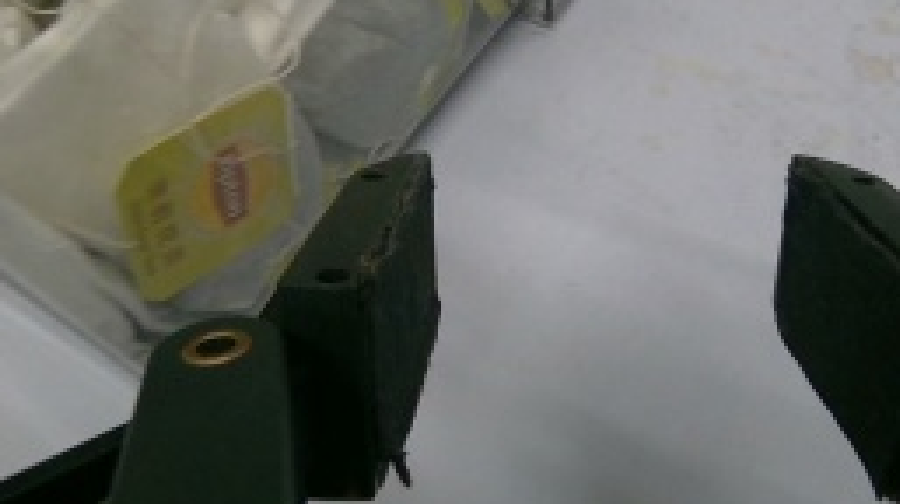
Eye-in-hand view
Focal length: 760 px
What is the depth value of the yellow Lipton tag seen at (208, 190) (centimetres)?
Relative to the camera, the yellow Lipton tag seen at (208, 190) sits at a depth of 11.4 cm.
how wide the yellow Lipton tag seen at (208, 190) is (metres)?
The real width of the yellow Lipton tag seen at (208, 190) is roughly 0.029 m.
